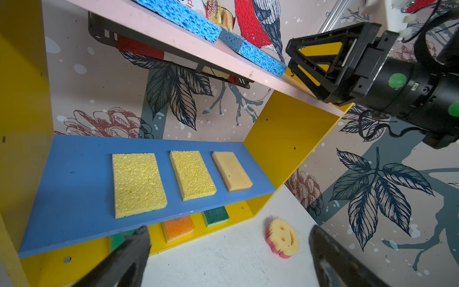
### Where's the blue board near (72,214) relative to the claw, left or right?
left

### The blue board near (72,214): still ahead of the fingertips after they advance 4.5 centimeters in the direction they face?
yes

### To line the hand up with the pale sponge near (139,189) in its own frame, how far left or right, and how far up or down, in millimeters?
left 153; down 111

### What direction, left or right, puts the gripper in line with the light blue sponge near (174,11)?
left

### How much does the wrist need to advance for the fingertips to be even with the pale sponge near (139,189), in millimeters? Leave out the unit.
156

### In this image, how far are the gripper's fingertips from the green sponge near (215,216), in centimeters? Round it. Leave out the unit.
40

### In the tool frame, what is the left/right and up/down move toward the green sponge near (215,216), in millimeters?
left 32; down 300

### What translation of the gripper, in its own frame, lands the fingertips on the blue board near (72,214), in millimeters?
left 219; down 102; forward 101

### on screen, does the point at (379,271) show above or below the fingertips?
below

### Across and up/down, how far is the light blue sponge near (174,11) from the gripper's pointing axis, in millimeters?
left 41; up 116

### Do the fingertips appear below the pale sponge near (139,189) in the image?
yes

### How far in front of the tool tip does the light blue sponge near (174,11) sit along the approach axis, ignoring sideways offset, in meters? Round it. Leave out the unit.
0.10

